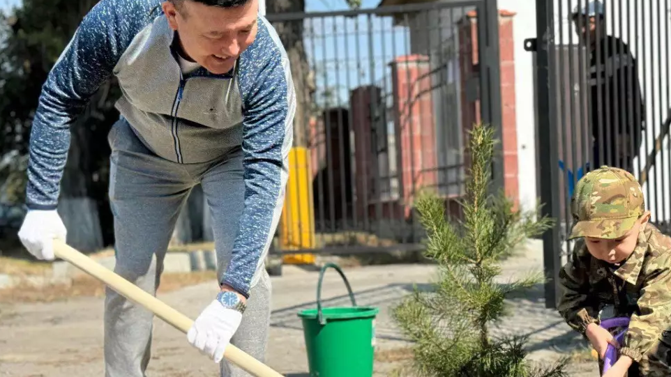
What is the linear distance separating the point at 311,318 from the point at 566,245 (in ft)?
5.65

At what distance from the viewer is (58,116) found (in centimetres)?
289

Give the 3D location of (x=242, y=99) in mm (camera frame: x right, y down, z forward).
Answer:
(-282, -270, 2746)

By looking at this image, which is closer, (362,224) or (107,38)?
(107,38)

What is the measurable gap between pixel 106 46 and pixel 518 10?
9652 millimetres

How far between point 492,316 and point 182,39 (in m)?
1.48

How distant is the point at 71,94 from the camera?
287cm

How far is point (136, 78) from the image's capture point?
9.26 ft

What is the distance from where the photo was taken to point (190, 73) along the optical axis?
108 inches

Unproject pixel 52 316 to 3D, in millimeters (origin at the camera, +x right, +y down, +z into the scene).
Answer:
(-2433, 1099, 7840)

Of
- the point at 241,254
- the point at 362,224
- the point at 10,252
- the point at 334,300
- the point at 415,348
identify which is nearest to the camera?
the point at 241,254

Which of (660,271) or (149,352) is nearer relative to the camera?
(660,271)

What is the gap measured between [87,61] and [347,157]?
9.99 meters

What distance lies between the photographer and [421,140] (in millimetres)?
8967

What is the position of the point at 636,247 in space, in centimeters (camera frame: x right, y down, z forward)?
(96, 19, 286)

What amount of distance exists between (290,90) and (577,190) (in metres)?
0.97

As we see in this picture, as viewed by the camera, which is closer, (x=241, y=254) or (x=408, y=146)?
(x=241, y=254)

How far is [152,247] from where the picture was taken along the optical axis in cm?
332

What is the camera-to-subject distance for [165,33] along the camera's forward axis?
105 inches

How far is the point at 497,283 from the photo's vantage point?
3.32 metres

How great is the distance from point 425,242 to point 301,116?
299 inches

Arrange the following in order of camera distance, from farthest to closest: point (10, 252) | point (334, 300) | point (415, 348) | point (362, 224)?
point (10, 252)
point (362, 224)
point (334, 300)
point (415, 348)

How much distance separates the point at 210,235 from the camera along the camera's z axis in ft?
46.9
